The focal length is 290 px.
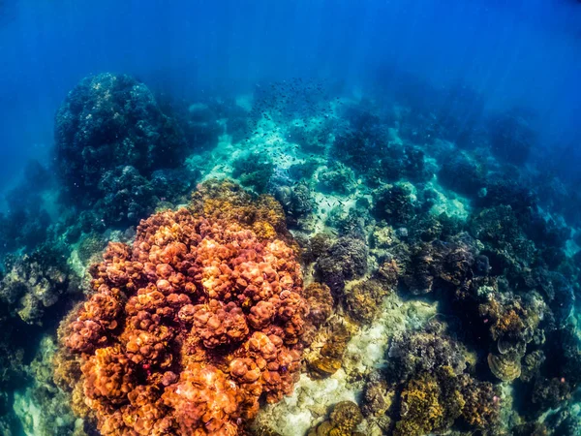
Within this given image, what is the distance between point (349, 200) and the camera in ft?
57.2

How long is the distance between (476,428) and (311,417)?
218 inches

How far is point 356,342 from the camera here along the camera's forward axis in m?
9.98

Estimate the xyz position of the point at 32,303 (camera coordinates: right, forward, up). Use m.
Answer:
(-10.58, 11.96, -3.51)

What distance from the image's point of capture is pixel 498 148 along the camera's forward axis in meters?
34.4

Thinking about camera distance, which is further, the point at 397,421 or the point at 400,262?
the point at 400,262

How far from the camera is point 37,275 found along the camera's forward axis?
12234 mm

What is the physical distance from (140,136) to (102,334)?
17128 mm

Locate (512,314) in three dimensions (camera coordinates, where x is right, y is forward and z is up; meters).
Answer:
(7.86, 10.32, -3.41)

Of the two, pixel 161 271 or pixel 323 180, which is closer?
pixel 161 271

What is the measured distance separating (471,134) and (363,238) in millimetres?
31002

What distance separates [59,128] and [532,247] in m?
31.1

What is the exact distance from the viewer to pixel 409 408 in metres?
8.40

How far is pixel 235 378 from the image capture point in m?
5.61

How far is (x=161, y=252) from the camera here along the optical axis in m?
6.94

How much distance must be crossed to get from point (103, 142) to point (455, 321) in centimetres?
2256

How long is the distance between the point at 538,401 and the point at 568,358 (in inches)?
93.0

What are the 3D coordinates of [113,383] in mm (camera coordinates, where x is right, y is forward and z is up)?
(-3197, 5277, -2987)

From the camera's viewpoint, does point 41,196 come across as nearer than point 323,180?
No

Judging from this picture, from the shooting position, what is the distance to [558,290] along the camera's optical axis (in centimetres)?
1516

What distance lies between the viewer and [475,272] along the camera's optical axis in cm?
1191

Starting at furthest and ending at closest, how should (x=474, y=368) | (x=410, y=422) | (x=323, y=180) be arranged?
1. (x=323, y=180)
2. (x=474, y=368)
3. (x=410, y=422)

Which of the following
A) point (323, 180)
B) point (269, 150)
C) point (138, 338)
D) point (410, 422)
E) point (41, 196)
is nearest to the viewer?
point (138, 338)
